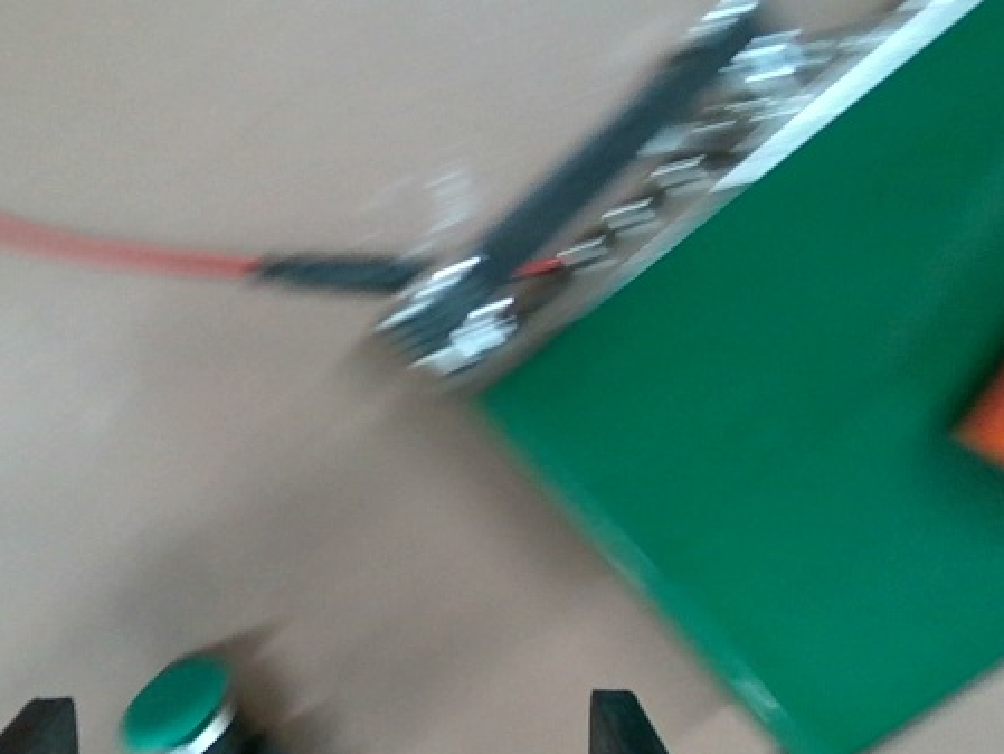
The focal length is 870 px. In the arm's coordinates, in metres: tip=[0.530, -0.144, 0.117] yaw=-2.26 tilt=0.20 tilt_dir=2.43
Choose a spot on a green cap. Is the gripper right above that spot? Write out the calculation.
Green cap: pixel (180, 701)
Spot straight below the gripper: (363, 465)
Offset right in the picture ≈ -0.063 m
Offset up in the picture ≈ -0.075 m
Picture right, in the arm's axes = (cos(yaw), sin(yaw)) = (cos(-2.26), sin(-2.26)) = (-0.636, -0.772)
Picture up, in the arm's axes = (-sin(yaw), cos(yaw)) = (0.772, -0.636)
Move = offset right × picture right + offset up × picture up = -0.063 × (-0.636, -0.772) + (-0.075) × (0.772, -0.636) = (-0.018, 0.096) m
New position = tip + move = (0.530, -0.144) + (-0.018, 0.096) = (0.512, -0.048) m
Length of the move = √((-0.018)² + 0.096²) = 0.098 m
Lined up (within 0.02 m)? 0.098 ≥ 0.02, so no
